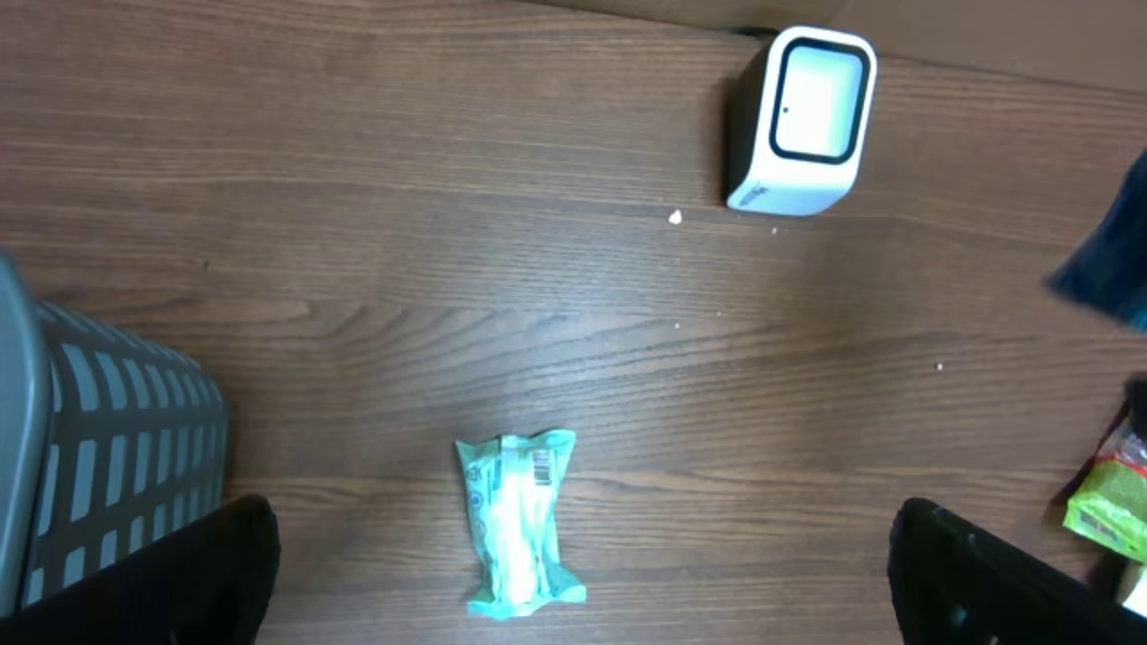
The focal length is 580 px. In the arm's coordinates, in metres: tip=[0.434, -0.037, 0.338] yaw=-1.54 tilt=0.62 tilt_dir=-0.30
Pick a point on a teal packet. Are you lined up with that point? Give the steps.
Teal packet: at (515, 464)
Going straight down, the gripper lands at: (469, 426)
Gap right in the image ≈ 0.030 m
Gap up in the image ≈ -0.025 m
Image right, in the arm's axes = (cos(yaw), sin(yaw)) = (cos(-1.54), sin(-1.54)) = (0.031, -1.000)
Image up, in the arm's axes = (-sin(yaw), cos(yaw)) = (1.000, 0.031)
Move = gap right × image right + gap up × image up = 0.030 × (0.031, -1.000) + (-0.025) × (1.000, 0.031) = (-0.024, -0.031) m
Target = tip + move = (0.434, -0.037) + (-0.024, -0.031) = (0.410, -0.068) m
Distance to move = √((-0.024)² + (-0.031)²) = 0.039 m
Lined up (within 0.02 m)? 0.039 ≥ 0.02, so no
